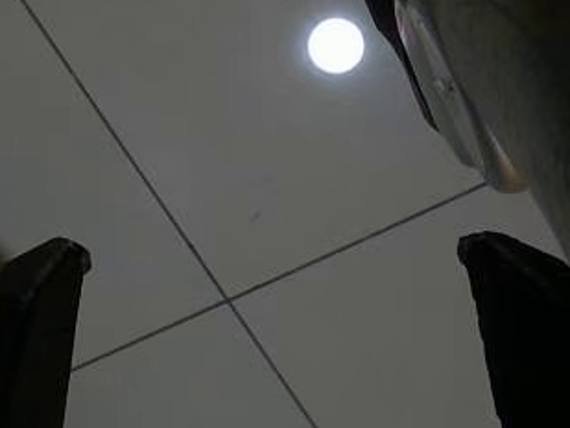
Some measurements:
So how far away from us is the spot at x=213, y=377 in this picture (m)? Return JSON. -> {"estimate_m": 0.755}
Measure the spot at x=294, y=277 to the spot at x=187, y=366, straight line. In m, please. Return JSON. -> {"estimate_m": 0.149}
How much distance separates the camera from the spot at x=294, y=277 (m)? Return JSON. -> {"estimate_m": 0.700}
What's the z-distance of the spot at x=502, y=377 from the camera (m)? Return JSON. -> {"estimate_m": 0.102}
